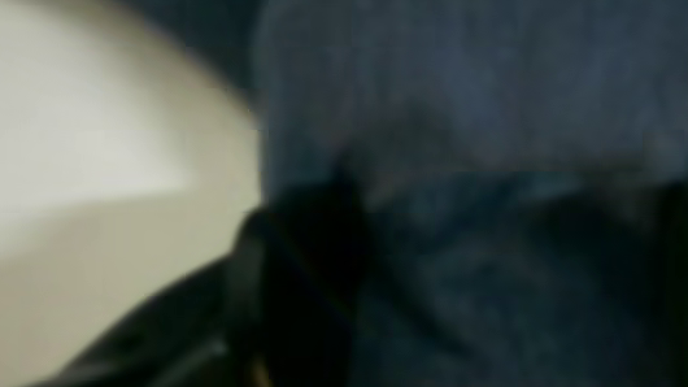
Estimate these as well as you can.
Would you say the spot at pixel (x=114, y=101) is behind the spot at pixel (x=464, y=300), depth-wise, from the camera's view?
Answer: yes
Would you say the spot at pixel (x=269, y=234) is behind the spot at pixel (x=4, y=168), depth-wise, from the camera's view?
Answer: no
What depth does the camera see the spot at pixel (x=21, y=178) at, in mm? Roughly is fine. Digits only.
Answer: 147
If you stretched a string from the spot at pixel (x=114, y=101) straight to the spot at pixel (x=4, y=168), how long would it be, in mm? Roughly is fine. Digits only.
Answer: 27
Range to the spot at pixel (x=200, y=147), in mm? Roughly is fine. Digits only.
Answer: 133
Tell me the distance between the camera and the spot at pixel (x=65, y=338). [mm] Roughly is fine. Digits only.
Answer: 152
